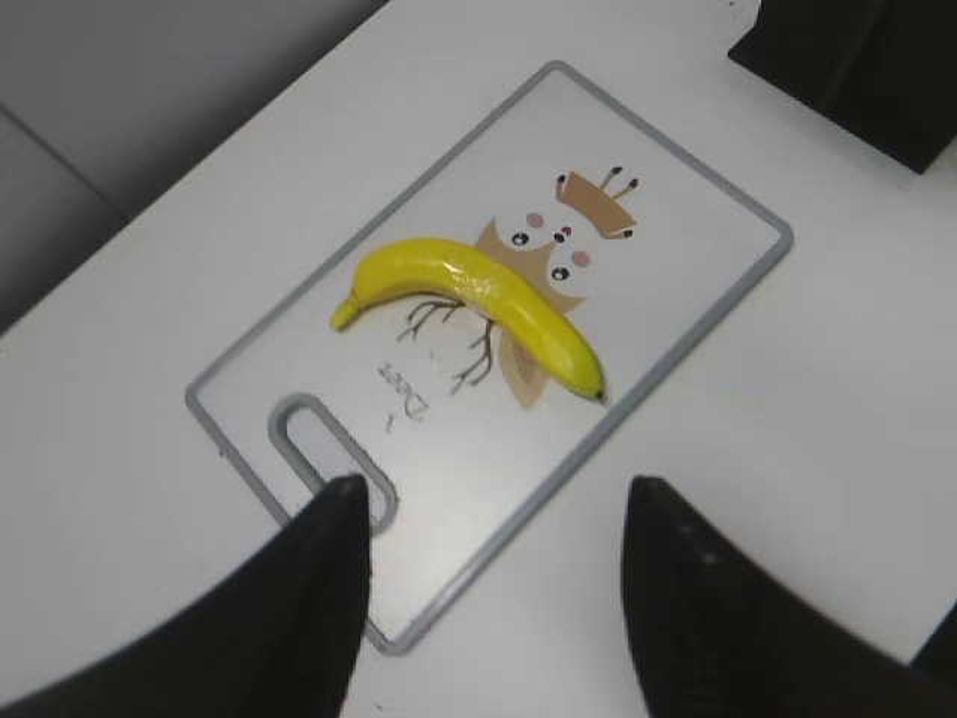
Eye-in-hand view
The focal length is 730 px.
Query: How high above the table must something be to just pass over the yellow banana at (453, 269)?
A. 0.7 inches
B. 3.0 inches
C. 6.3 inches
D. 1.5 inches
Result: D
